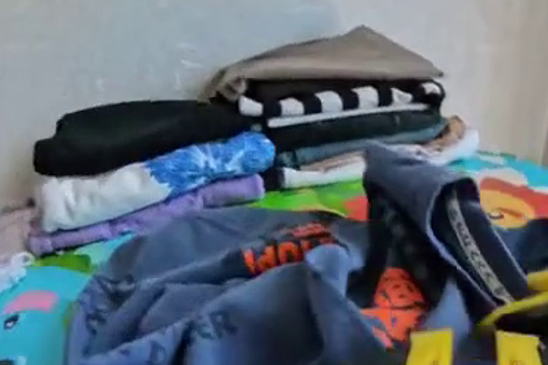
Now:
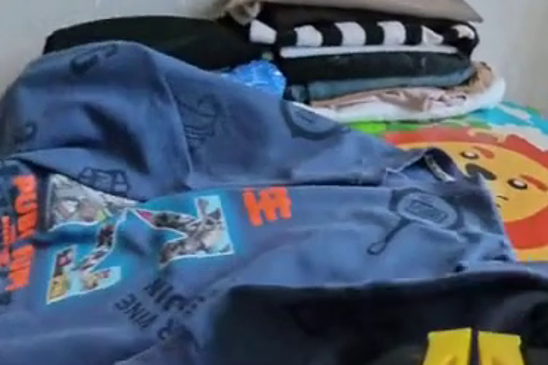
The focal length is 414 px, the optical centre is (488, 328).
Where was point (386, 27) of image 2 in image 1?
[360, 92]
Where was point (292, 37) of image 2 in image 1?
[277, 109]
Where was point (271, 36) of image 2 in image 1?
[258, 109]
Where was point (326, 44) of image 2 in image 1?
[308, 113]
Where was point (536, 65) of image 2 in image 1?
[514, 121]
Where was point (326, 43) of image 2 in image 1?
[308, 111]
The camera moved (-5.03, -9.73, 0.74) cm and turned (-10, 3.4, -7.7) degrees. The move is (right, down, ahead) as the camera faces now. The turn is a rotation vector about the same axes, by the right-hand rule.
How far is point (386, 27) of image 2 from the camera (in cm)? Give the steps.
Same point in image 1: (360, 92)
Lens distortion: too large to triangulate
Depth by eye ~ 65.8 cm
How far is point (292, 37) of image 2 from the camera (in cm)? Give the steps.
Same point in image 1: (277, 109)
Lens distortion: too large to triangulate
Depth by eye ~ 56.8 cm
